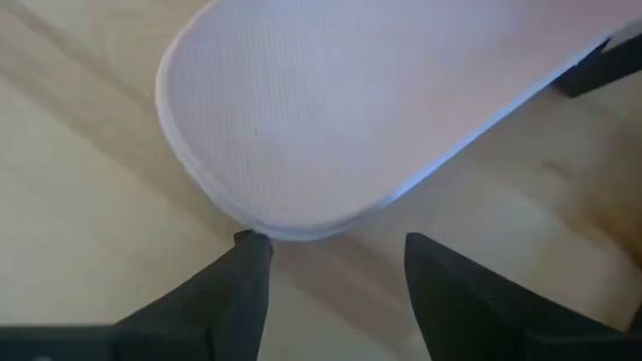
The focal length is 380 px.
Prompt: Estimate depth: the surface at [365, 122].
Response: Roughly 11.6 centimeters.

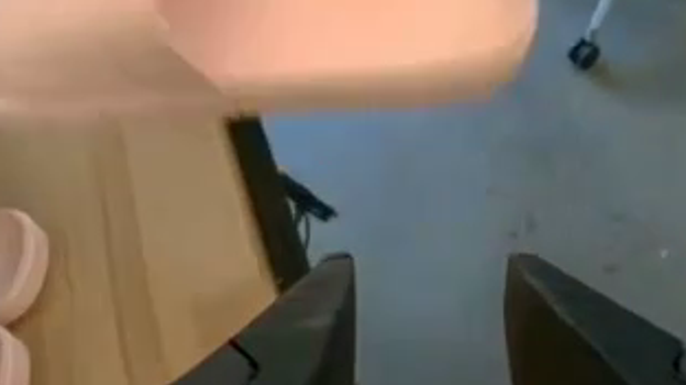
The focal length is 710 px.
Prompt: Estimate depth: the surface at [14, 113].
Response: Roughly 25.9 centimeters.

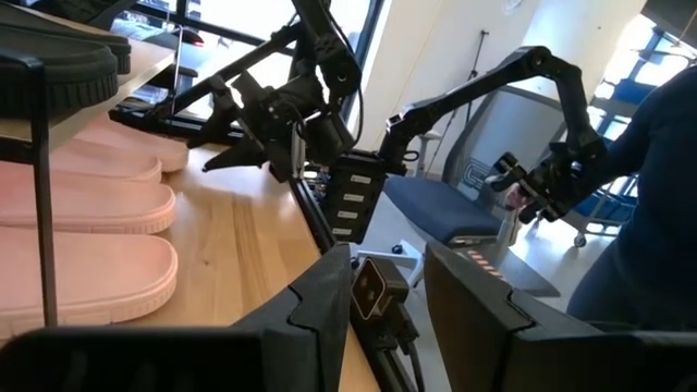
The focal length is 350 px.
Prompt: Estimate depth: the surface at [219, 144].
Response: Roughly 62.1 centimeters.

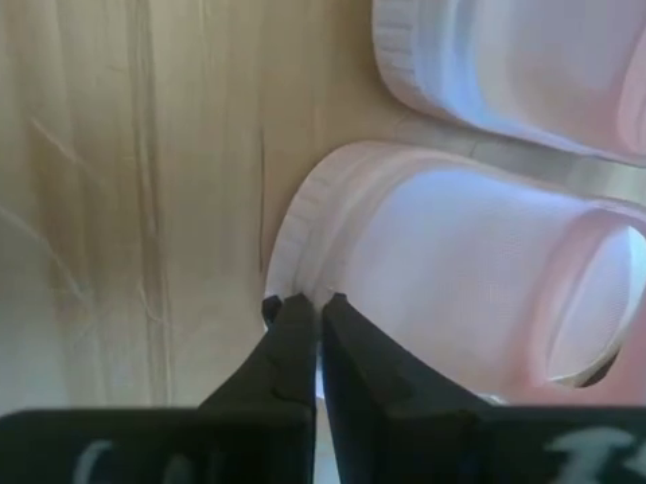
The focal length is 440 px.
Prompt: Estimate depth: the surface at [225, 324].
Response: Roughly 10.7 centimeters.

